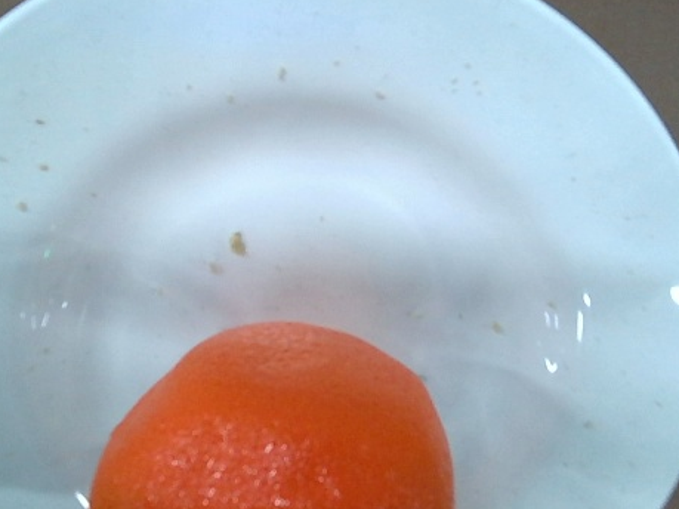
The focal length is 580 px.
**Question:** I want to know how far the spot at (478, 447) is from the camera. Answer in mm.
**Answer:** Estimated at 177 mm.

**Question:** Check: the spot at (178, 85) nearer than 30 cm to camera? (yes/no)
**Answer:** Yes.

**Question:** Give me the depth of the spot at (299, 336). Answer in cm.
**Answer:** Roughly 12.5 cm from the viewpoint.

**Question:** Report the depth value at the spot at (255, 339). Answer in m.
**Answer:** About 0.122 m.

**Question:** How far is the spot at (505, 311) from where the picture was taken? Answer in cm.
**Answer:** Its depth is about 17.0 cm.

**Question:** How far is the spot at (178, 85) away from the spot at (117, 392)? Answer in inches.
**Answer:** My estimate is 3.7 in.

